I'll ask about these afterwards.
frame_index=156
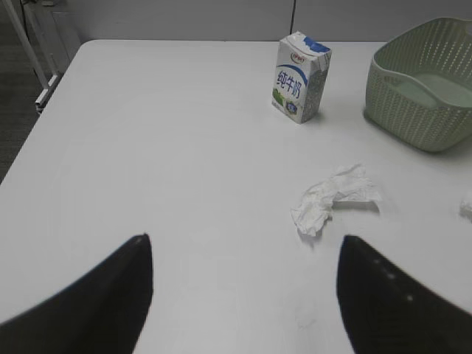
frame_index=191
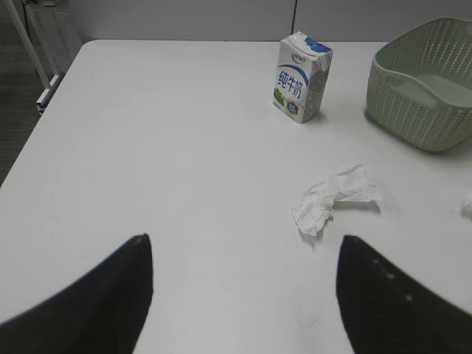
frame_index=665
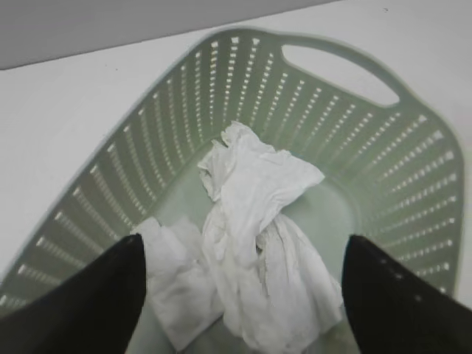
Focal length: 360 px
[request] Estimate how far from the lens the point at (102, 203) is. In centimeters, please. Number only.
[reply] 18.5
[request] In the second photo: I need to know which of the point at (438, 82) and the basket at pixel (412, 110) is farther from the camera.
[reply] point at (438, 82)
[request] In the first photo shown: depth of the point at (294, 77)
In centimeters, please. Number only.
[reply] 49.6
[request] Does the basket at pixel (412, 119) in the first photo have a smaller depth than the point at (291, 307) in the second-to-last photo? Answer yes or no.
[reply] no
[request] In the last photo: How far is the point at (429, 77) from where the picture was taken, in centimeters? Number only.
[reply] 31.8
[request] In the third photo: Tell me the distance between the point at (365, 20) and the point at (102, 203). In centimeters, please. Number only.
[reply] 28.6
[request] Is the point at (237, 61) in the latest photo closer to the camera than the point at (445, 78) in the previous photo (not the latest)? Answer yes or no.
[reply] yes
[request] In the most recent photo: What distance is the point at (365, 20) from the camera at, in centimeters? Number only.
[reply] 33.7
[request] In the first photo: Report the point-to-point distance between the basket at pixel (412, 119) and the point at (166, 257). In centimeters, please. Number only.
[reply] 34.8
